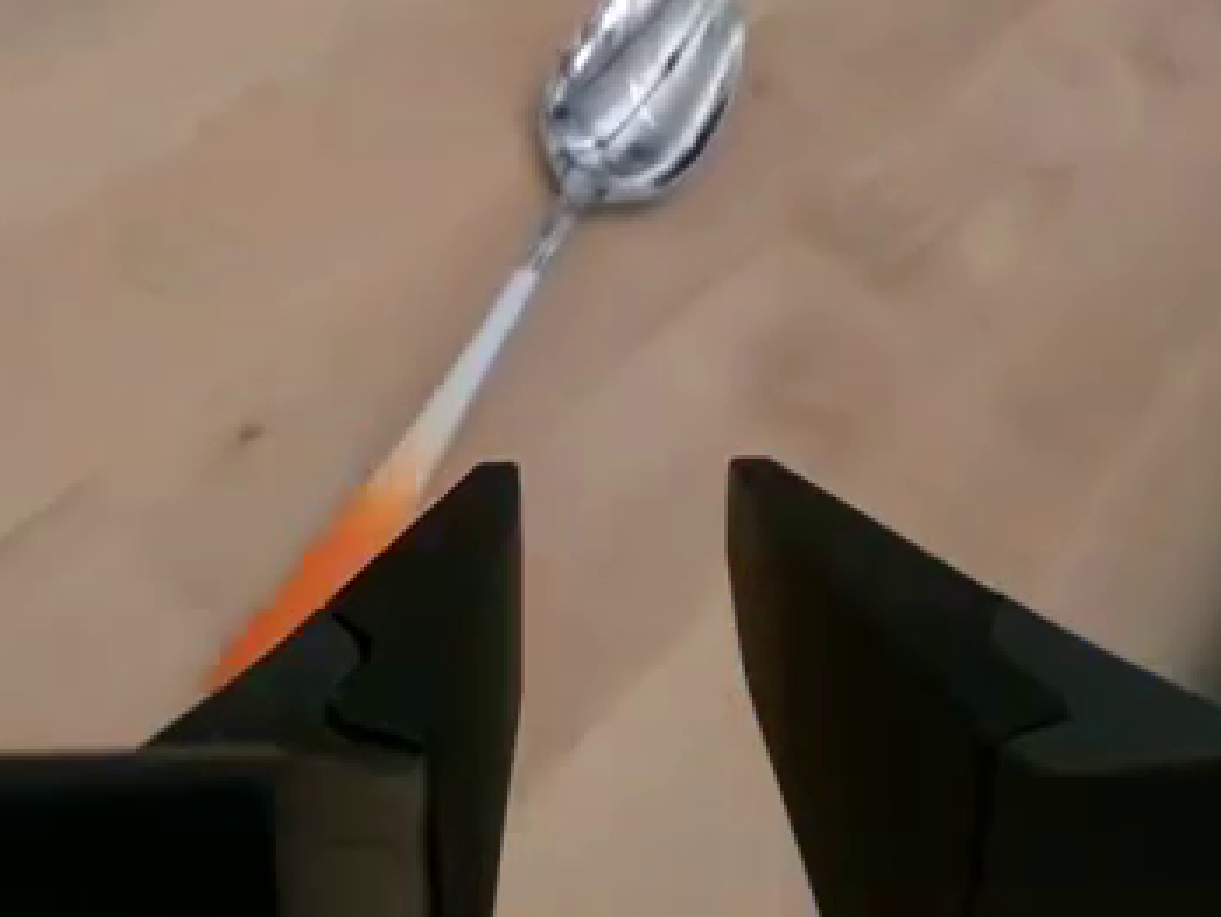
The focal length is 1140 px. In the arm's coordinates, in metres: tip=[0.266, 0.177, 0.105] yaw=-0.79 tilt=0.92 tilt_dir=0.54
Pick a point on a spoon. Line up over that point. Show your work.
Spoon: pixel (634, 99)
Going straight down, the gripper lands at: (383, 714)
Gap right in the image ~ 0.049 m
Gap up in the image ~ 0.139 m
Image right, in the arm's axes = (cos(yaw), sin(yaw)) = (cos(-0.79), sin(-0.79)) = (0.704, -0.710)
Image up, in the arm's axes = (-sin(yaw), cos(yaw)) = (0.710, 0.704)
Move = gap right * image right + gap up * image up = 0.049 * (0.704, -0.710) + 0.139 * (0.710, 0.704) = (0.133, 0.063) m
New position = tip + move = (0.266, 0.177) + (0.133, 0.063) = (0.399, 0.240) m
Distance to move = sqrt(0.133**2 + 0.063**2) = 0.147 m
Lined up before the move (within 0.02 m)? 0.147 >= 0.02, so no
